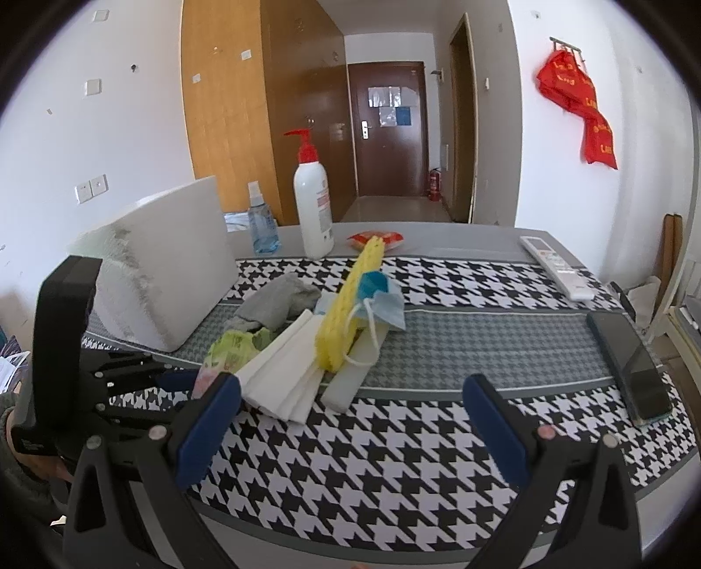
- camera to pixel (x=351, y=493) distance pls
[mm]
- It's 139 mm away.
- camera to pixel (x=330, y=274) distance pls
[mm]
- It's 372 mm away.
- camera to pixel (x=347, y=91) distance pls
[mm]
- It's 2895 mm away.
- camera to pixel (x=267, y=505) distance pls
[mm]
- It's 130 mm away.
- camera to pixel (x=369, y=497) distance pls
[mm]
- It's 135 mm away.
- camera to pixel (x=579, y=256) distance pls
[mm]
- It's 1136 mm away.
